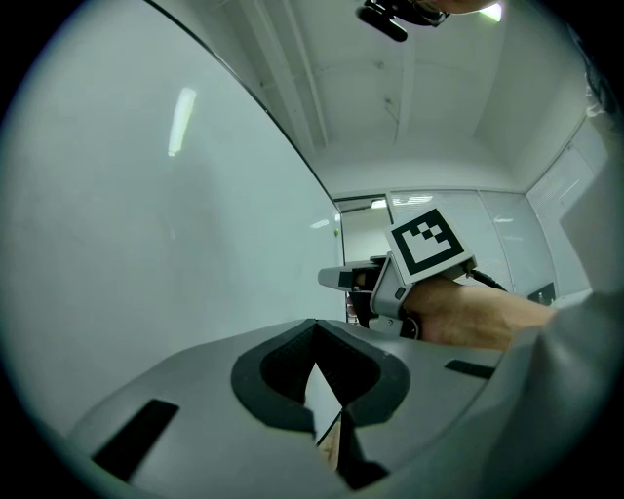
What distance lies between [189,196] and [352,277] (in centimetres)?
22.1

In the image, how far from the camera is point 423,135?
165.6 centimetres

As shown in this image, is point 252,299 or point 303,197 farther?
point 303,197

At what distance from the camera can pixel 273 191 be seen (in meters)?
0.29

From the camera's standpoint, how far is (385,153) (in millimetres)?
1686

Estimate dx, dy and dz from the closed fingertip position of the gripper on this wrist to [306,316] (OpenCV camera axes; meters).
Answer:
(-0.023, 0.106, 0.214)

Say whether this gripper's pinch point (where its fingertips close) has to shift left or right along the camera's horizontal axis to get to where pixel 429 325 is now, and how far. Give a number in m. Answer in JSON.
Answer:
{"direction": "right", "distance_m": 0.100}

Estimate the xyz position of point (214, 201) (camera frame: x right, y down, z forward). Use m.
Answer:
(-0.133, -0.063, 0.170)

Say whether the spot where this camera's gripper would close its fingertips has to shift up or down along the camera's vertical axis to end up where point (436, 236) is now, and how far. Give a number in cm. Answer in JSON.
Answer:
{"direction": "up", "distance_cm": 6.3}

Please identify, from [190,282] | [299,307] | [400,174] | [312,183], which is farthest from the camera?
[400,174]

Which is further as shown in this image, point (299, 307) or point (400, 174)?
point (400, 174)

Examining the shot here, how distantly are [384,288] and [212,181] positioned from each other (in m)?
0.25

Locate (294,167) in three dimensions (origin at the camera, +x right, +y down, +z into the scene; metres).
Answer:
(-0.053, -0.235, 0.394)

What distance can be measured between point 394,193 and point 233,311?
177.7cm

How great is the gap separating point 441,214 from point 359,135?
8.500 feet

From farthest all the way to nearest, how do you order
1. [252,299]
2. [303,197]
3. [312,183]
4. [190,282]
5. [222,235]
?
[312,183] → [303,197] → [252,299] → [222,235] → [190,282]

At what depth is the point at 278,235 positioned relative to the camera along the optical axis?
28.5 centimetres

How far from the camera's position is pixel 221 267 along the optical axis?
17.0 centimetres

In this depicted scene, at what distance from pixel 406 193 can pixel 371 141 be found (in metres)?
1.06

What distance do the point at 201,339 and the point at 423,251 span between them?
241 millimetres

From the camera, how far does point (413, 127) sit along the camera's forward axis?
1.71 meters

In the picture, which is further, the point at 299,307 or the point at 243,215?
the point at 299,307

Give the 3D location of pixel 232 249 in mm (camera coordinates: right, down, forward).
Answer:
(-112, 3, 189)

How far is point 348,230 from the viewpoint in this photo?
11.522 ft

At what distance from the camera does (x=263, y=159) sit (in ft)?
0.90

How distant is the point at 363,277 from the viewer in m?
0.17

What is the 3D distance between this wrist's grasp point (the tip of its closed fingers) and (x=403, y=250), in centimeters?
8.9
